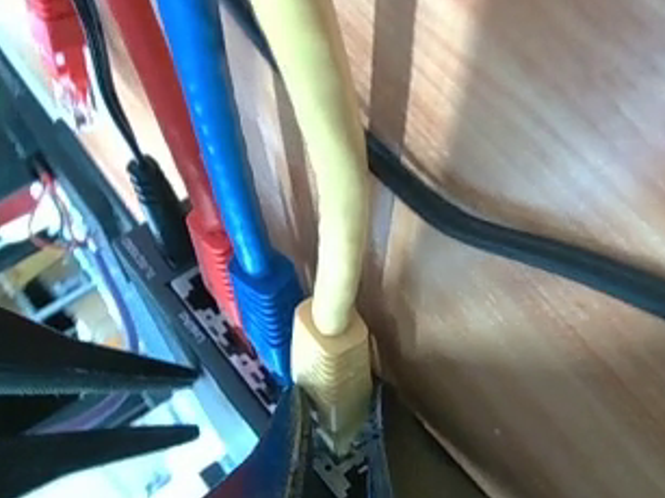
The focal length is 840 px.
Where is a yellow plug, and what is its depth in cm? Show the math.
Pixel: (332, 371)
Endpoints: (293, 375), (371, 375)
Apparent size = 371 − 293 = 78 px
Actual size ≈ 1.3 cm
Distance = focal length × actual size / apparent size = 840 × 1.3 / 78 = 14.0 cm
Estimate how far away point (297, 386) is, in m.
0.139
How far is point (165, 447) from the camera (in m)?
0.179
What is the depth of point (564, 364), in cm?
9.1
